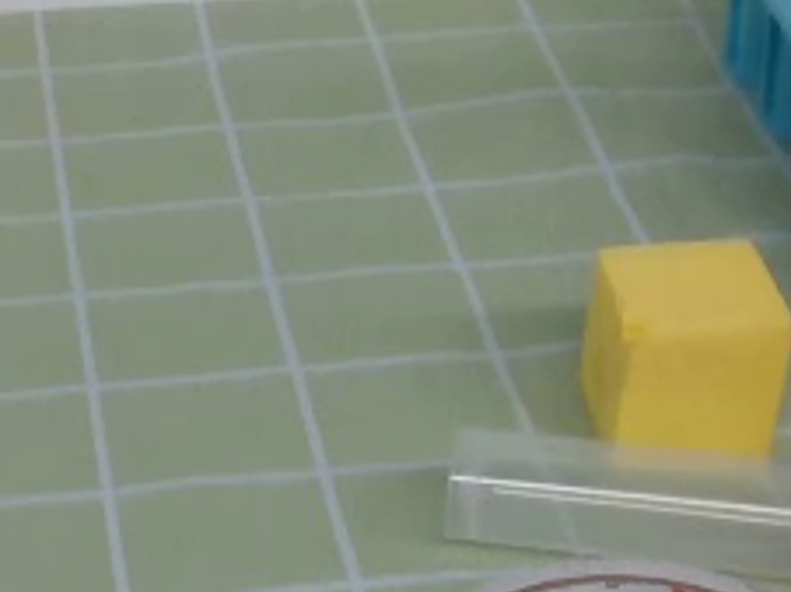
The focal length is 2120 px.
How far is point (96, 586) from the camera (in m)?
0.45
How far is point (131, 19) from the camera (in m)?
0.65
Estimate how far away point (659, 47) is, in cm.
62.9
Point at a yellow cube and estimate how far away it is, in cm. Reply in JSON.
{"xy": [691, 331], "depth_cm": 45.3}
